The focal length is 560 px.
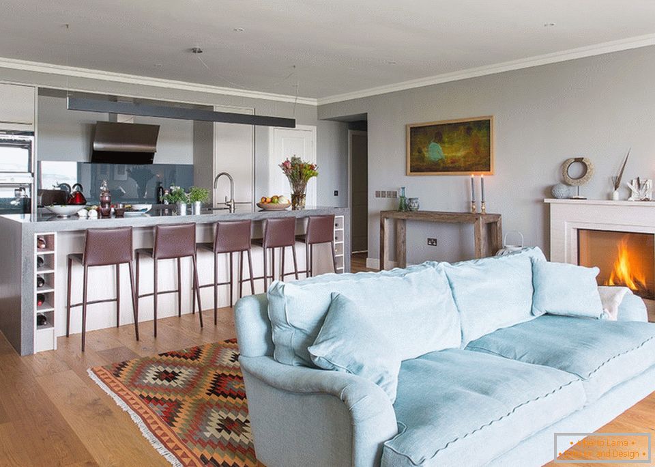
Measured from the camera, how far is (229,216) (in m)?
5.18

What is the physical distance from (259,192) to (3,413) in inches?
221

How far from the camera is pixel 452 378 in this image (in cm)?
226

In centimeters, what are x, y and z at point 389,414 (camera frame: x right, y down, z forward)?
(20, 59, 184)

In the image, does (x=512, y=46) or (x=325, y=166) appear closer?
(x=512, y=46)

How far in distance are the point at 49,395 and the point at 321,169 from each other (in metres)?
6.28

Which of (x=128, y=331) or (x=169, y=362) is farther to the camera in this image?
(x=128, y=331)

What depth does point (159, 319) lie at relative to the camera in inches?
202

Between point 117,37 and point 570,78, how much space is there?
451cm

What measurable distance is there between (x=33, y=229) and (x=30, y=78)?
120 inches

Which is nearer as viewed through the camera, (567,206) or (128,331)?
(128,331)

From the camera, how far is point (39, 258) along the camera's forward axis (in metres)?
4.32

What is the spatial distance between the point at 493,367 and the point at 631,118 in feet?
13.5

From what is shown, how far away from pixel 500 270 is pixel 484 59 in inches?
144

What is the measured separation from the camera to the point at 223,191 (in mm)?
8055

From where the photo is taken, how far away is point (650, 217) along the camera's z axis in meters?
5.17

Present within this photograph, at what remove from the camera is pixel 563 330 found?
296 cm

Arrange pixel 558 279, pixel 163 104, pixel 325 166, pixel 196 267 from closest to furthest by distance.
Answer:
1. pixel 558 279
2. pixel 196 267
3. pixel 163 104
4. pixel 325 166

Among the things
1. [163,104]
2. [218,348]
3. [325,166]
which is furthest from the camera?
[325,166]

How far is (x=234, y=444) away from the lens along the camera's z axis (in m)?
2.66

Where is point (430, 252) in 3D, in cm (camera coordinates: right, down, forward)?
(136, 25, 739)

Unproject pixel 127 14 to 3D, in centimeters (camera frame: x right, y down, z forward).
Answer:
(-160, -175, 448)

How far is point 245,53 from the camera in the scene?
5766 mm
